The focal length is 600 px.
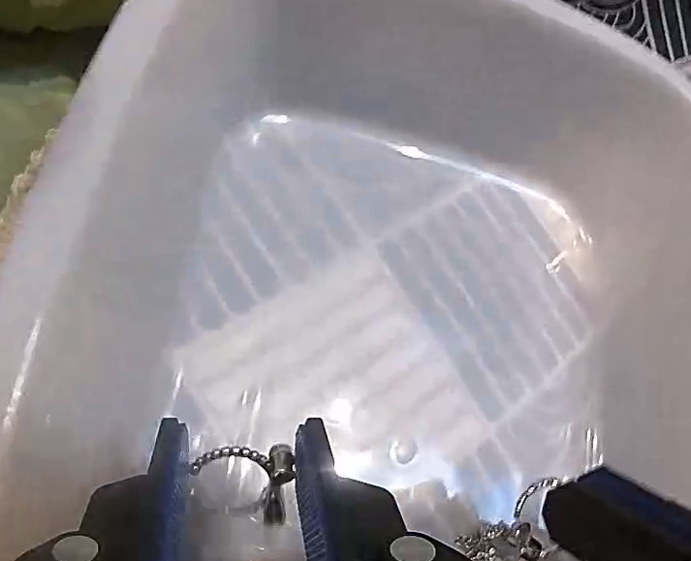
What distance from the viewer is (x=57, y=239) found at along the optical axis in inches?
4.03

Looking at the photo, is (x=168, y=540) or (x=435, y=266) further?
(x=435, y=266)

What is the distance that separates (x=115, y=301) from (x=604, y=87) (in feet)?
0.592

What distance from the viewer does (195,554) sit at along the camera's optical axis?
0.484 feet

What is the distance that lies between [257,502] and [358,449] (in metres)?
0.034

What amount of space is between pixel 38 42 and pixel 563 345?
235 mm

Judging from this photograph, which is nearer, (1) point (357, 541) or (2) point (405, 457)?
(1) point (357, 541)

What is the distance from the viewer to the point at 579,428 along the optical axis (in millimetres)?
201

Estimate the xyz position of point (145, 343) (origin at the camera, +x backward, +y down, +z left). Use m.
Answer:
(-0.150, 0.017, 0.052)

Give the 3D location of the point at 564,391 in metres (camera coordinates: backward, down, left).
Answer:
(-0.205, 0.039, -0.081)

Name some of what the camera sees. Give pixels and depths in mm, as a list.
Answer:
- white translucent plastic tub (427, 5): 182 mm

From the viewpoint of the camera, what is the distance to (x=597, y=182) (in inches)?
8.91

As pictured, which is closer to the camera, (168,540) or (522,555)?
(168,540)

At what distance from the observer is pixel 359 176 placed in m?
0.213

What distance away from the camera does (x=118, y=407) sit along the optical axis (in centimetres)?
13.5

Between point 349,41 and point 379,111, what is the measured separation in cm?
3.2

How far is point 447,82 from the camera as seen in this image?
20.5cm

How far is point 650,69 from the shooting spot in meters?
0.190
